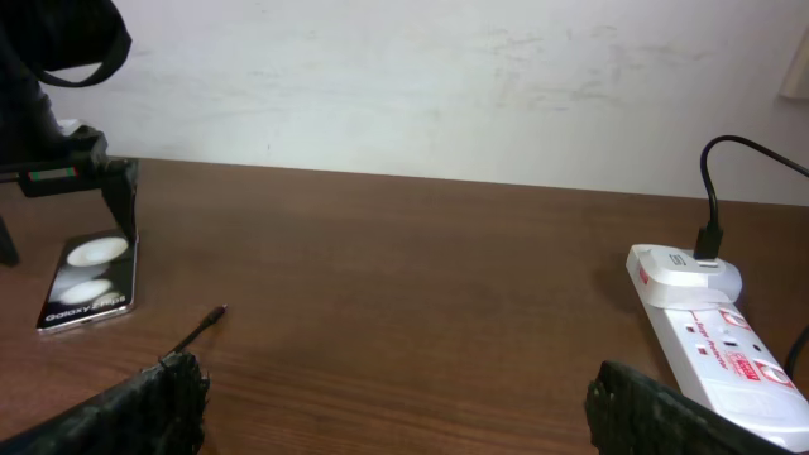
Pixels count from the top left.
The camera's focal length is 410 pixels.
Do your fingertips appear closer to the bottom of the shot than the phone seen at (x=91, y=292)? yes
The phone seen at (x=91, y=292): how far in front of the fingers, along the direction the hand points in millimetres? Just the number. 250
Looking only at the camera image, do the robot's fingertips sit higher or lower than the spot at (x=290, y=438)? higher
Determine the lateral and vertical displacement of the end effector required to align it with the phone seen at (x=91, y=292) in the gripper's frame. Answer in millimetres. 295 to the left; 146 down
